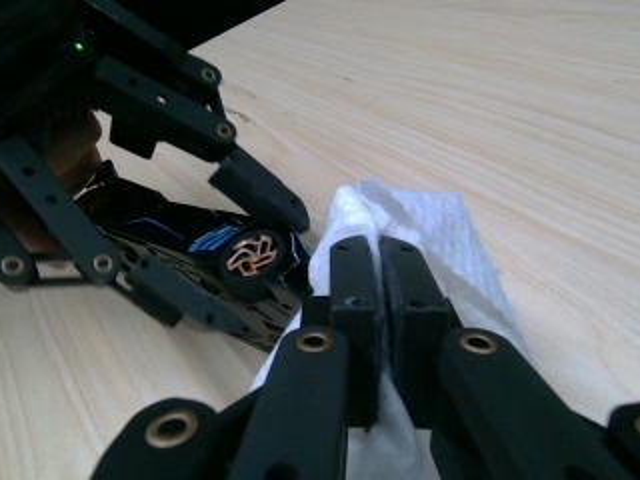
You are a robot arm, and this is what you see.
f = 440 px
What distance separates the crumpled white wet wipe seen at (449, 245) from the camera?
12 cm
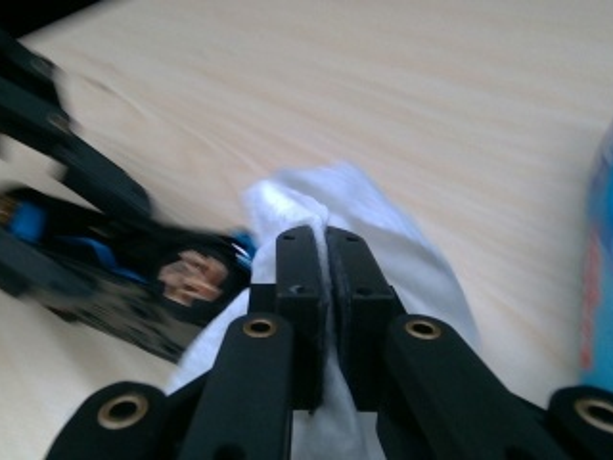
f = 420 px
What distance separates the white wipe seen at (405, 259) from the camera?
12 cm
